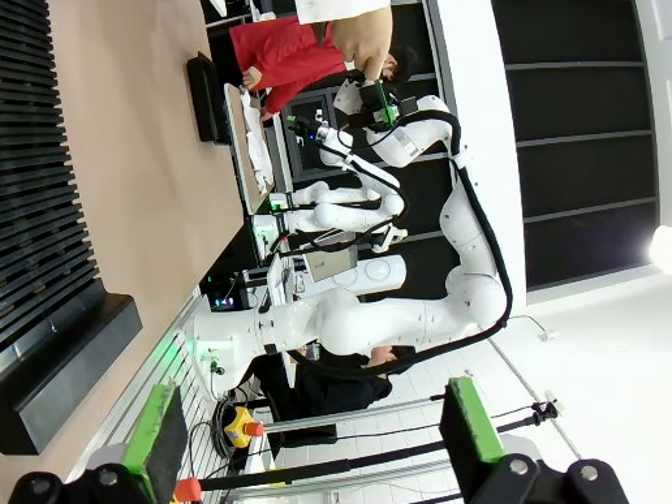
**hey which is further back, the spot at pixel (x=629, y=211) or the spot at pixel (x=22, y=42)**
spot at pixel (x=629, y=211)

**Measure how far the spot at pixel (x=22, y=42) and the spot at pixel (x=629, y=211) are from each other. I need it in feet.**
20.9

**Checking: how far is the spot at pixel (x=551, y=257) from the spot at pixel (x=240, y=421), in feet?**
16.9

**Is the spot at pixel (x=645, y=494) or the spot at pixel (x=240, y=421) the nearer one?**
spot at pixel (x=240, y=421)

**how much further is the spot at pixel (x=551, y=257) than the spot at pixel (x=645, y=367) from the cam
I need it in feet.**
5.7

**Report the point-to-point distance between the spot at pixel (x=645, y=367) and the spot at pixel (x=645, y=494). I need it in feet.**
5.2

